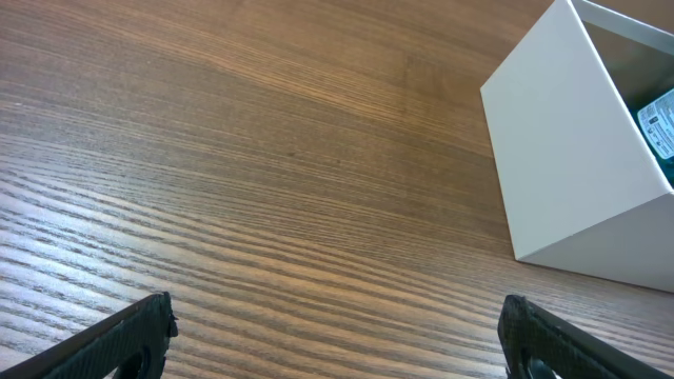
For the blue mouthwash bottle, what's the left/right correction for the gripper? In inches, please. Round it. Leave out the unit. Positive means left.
-11
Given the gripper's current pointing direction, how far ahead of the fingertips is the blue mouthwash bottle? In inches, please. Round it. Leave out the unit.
9
